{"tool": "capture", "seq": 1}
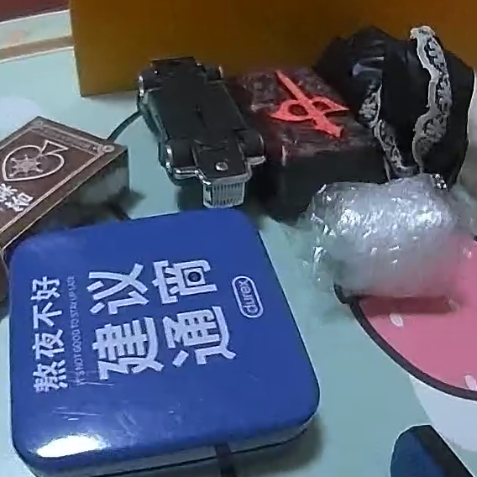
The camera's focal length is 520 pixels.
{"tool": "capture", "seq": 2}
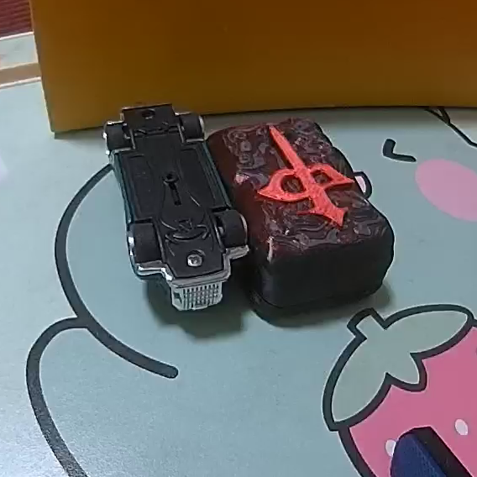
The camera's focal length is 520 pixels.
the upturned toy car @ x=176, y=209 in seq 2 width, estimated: 27 mm.
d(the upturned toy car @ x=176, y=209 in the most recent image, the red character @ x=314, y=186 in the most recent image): 36 mm.
